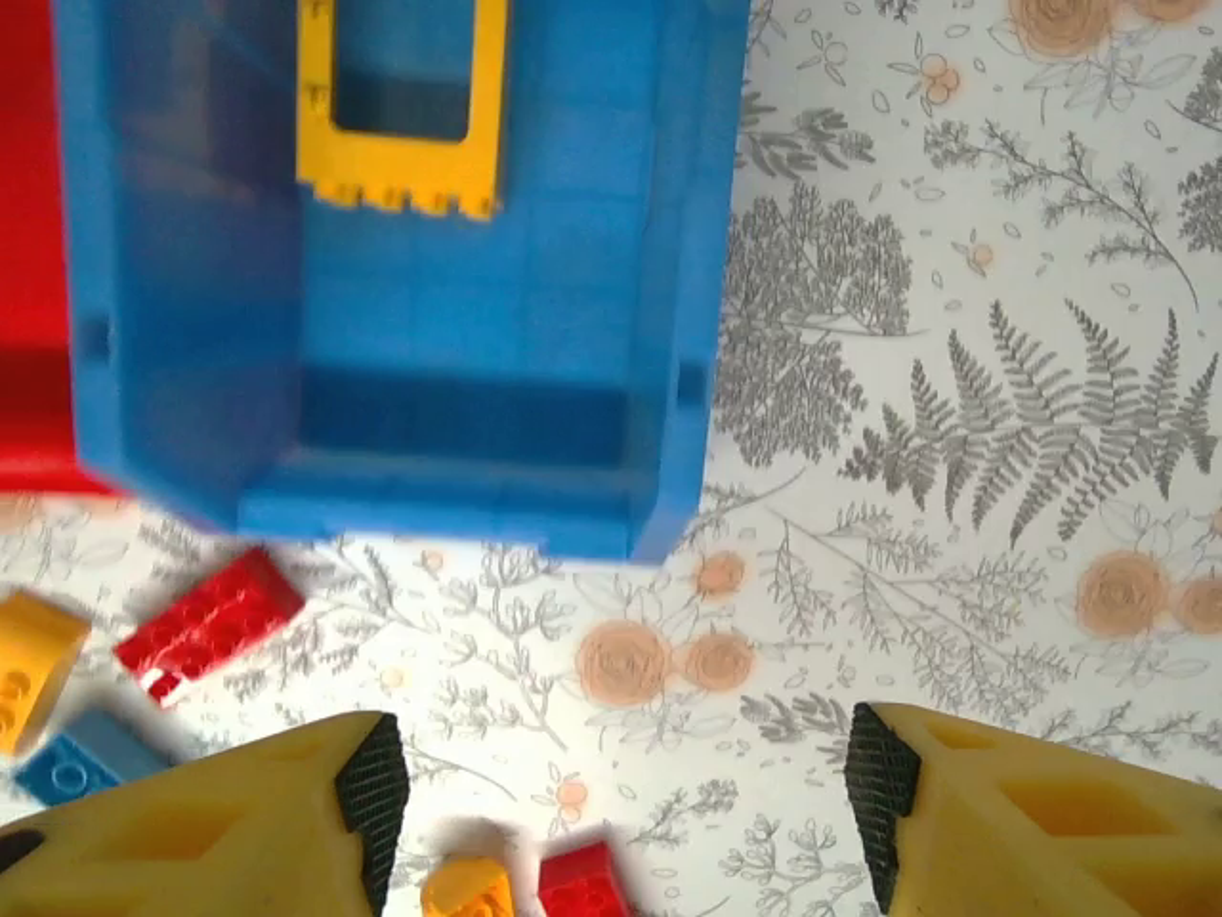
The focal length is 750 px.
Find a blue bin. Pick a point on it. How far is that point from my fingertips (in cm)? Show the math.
Where the fingertips would meet: pixel (626, 742), depth ≈ 9.3 cm
Blue bin: pixel (480, 308), depth ≈ 28.1 cm
Ahead = object depth − fingertip depth = 28.1 − 9.3 = 18.8 cm
Right of the fingertips ≈ -5.3 cm
Down from the fingertips ≈ -9.2 cm
Distance = √(ahead² + right² + down²) = √(18.8² + (-5.3)² + (-9.2)²) = 21.6 cm
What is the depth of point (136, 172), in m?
0.173
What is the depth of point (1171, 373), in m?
0.299
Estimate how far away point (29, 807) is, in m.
0.317
